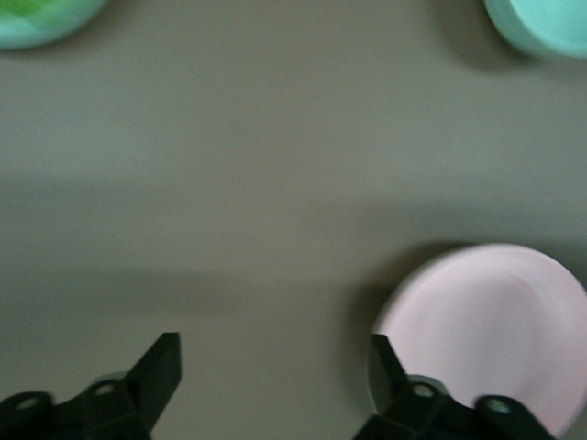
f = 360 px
How far forward is the pink plate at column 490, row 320, measured from the fingertips along where the gripper points?
(a) 13.9cm (b) 8.4cm
(a) 13.9cm

Give the lateral move that would center the gripper on the pink plate.
(a) right 17.8cm (b) left 17.8cm
(a) right 17.8cm

